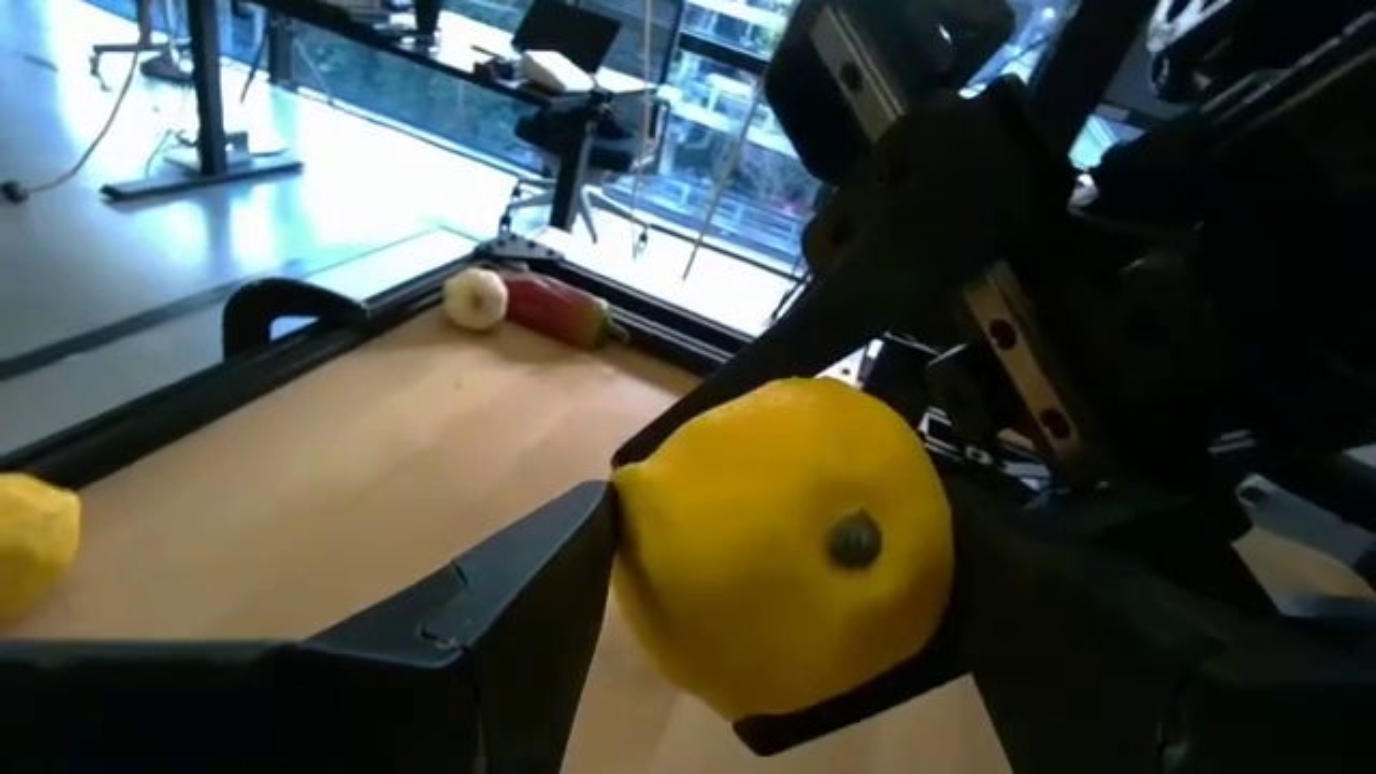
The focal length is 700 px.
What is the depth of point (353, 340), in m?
0.46
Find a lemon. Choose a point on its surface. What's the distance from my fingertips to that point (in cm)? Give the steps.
Where the fingertips would meet: pixel (759, 515), depth ≈ 11.0 cm
Lemon: pixel (785, 551), depth ≈ 9.1 cm
Forward = object depth − fingertip depth = 9.1 − 11.0 = -1.9 cm
Right of the fingertips ≈ 0.2 cm
Down from the fingertips ≈ 0.2 cm
Total distance = √(forward² + right² + down²) = √((-1.9)² + 0.2² + 0.2²) = 1.9 cm
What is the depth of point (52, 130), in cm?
248.9
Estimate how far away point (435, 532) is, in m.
0.35
